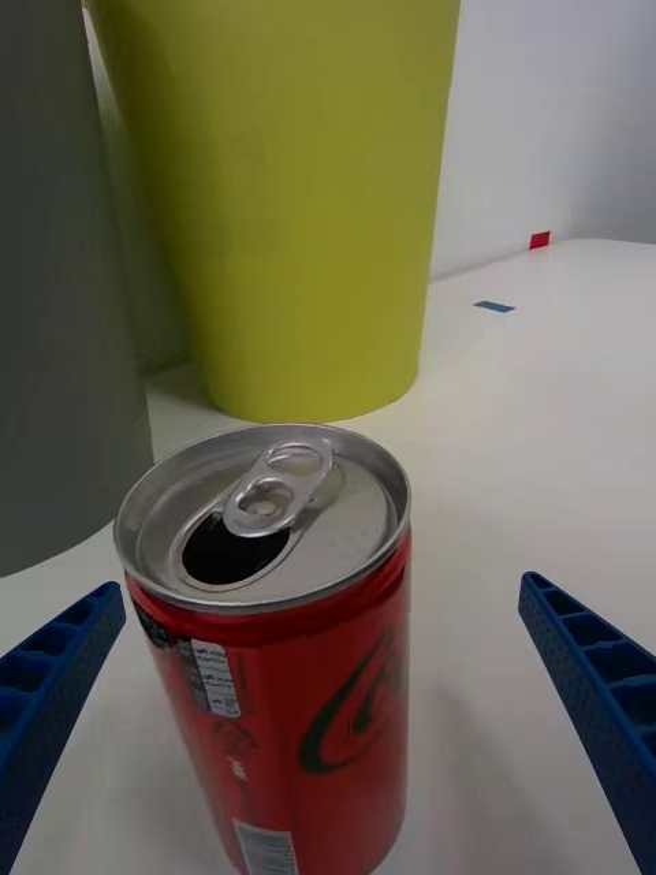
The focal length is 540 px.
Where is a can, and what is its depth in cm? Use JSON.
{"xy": [275, 643], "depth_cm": 7.9}
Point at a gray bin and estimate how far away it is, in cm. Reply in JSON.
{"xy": [56, 286], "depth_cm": 20.8}
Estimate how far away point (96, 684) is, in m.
0.185
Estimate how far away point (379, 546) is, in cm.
8.6
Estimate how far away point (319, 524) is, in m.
0.093
